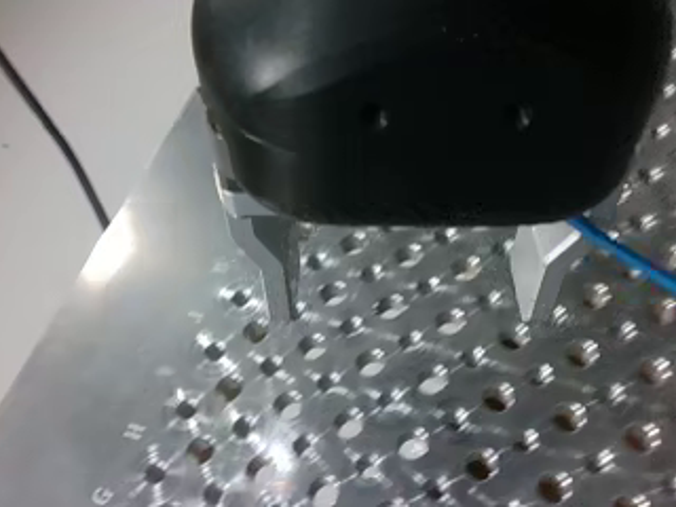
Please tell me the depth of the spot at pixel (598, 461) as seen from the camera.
approximately 175 mm
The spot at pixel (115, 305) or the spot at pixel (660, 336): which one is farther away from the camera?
the spot at pixel (115, 305)
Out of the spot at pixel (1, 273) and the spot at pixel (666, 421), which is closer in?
the spot at pixel (666, 421)
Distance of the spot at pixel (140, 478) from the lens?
approximately 194 mm
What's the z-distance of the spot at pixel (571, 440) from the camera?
approximately 179 mm
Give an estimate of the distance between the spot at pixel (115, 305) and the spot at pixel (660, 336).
approximately 178 mm
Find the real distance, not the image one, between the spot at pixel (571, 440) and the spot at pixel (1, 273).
approximately 978 mm
